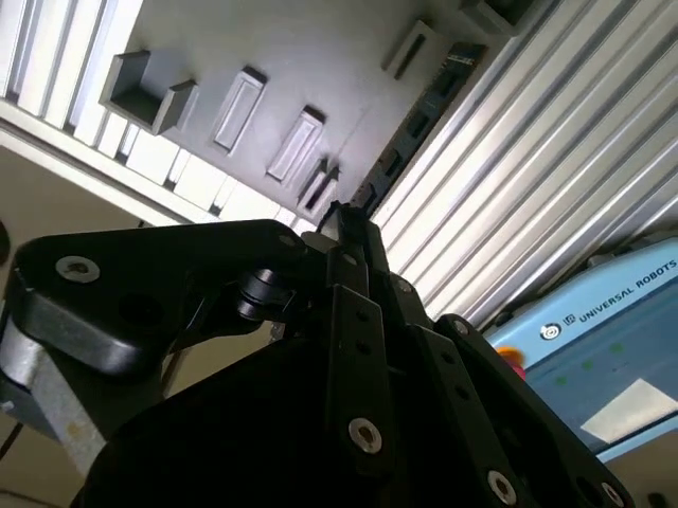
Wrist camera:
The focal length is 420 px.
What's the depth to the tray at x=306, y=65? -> ~27.8 centimetres
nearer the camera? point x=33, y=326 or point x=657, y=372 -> Point x=33, y=326
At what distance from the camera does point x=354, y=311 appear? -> ~9.2 centimetres
